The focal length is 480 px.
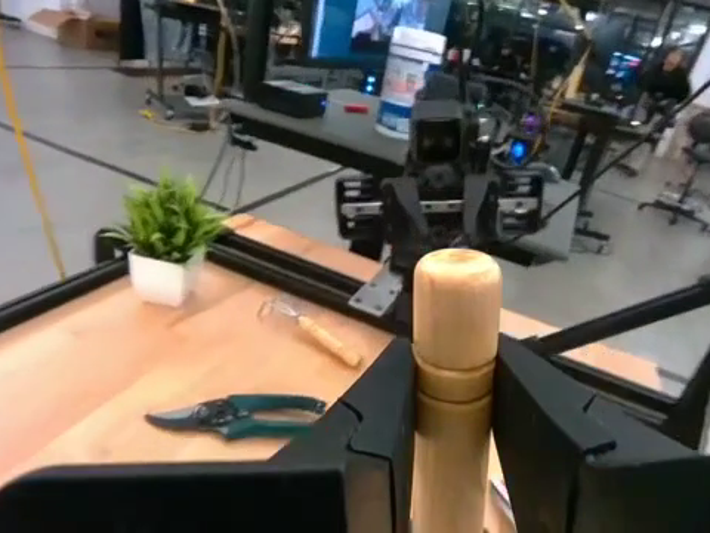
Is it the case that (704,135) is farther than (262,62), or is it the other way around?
(704,135)

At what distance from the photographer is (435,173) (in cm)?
42.4

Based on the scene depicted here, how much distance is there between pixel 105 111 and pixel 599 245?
436.6 centimetres

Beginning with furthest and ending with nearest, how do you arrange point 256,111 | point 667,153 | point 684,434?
point 667,153
point 256,111
point 684,434

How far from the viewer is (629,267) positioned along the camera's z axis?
332.1cm

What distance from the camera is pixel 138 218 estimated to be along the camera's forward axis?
0.57 meters

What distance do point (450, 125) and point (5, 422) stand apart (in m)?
0.46

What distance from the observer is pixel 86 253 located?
2.36 m

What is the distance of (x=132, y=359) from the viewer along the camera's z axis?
52.8cm

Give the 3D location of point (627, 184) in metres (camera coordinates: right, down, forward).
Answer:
(2.880, -0.869, 4.793)

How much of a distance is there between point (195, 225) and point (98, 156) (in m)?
3.37

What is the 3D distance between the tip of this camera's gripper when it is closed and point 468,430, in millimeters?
21

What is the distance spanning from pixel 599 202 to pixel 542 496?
5.31 meters

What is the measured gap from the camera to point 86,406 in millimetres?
463

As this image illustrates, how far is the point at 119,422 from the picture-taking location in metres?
0.45

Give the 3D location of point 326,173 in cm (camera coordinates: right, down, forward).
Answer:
(-22.6, -75.8, 398.2)

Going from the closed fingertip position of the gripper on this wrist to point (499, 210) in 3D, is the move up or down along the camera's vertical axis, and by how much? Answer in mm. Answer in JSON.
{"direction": "up", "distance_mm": 69}

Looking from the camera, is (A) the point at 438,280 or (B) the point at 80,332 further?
(B) the point at 80,332

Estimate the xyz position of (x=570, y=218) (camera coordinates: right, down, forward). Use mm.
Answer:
(486, -109, 1040)

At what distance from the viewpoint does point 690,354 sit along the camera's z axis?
7.865ft

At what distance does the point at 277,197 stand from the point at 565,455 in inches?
133.64

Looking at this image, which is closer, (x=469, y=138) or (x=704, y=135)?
(x=469, y=138)

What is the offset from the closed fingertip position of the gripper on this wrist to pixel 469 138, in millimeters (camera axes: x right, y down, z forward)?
(80, -132, 306)

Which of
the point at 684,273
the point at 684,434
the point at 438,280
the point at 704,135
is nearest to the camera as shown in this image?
the point at 438,280

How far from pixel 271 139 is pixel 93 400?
2.322 ft

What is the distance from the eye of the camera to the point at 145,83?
17.986 feet

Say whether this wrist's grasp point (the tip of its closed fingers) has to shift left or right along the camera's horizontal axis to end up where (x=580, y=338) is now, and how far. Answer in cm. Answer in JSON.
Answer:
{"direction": "right", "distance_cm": 24.7}
